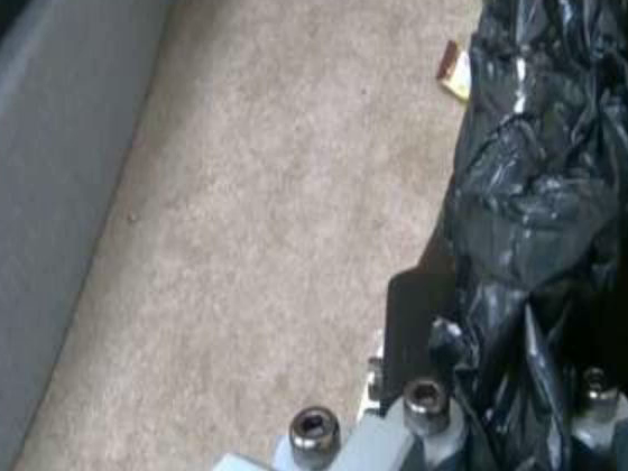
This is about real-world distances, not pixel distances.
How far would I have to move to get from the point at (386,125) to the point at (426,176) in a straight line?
8.5 centimetres

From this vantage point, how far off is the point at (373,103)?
69.8 centimetres

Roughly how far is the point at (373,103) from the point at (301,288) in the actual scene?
21.7 centimetres

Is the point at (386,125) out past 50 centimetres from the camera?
Yes

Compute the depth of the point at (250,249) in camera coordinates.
64.1 centimetres

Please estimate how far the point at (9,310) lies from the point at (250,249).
23.4 centimetres

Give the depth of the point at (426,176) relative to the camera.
61.9 centimetres

